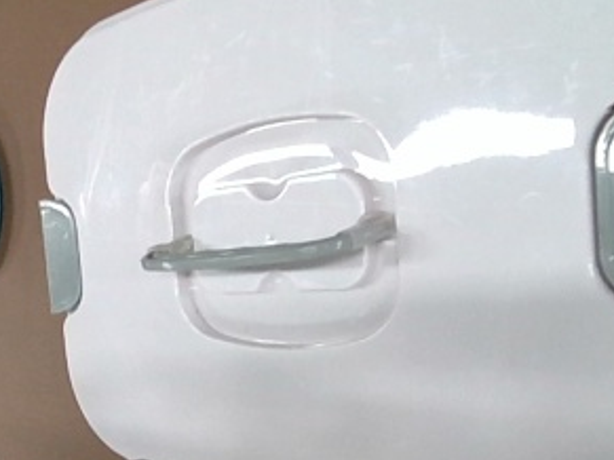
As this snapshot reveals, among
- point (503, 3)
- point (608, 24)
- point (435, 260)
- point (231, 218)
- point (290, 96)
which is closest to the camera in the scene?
point (608, 24)

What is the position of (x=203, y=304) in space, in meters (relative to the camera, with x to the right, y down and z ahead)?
(-0.050, 0.036, 0.390)

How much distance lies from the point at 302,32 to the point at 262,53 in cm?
2.3

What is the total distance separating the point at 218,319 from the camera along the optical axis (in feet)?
1.26

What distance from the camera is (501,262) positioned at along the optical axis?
11.50 inches

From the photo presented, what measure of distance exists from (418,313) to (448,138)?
0.215 feet

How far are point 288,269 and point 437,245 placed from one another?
0.242 ft

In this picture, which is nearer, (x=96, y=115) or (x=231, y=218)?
(x=231, y=218)

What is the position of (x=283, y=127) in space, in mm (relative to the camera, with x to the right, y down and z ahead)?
(-10, -42, 351)

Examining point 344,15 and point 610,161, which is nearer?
point 610,161

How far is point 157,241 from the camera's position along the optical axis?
0.40 metres

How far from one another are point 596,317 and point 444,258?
0.06 meters

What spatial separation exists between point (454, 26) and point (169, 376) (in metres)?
0.21

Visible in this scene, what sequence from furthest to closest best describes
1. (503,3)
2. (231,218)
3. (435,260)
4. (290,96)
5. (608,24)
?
1. (231,218)
2. (290,96)
3. (435,260)
4. (503,3)
5. (608,24)

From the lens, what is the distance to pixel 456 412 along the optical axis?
305 millimetres

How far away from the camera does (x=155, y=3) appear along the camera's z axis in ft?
1.30

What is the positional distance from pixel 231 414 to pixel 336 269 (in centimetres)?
9.4

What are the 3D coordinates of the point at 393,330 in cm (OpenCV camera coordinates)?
(3.3, 4.0, 32.1)

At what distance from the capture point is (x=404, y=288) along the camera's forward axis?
1.041 feet

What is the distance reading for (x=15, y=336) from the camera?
30.15 inches

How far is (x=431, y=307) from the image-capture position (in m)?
0.31

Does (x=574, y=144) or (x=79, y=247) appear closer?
(x=574, y=144)

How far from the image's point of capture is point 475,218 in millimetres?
298
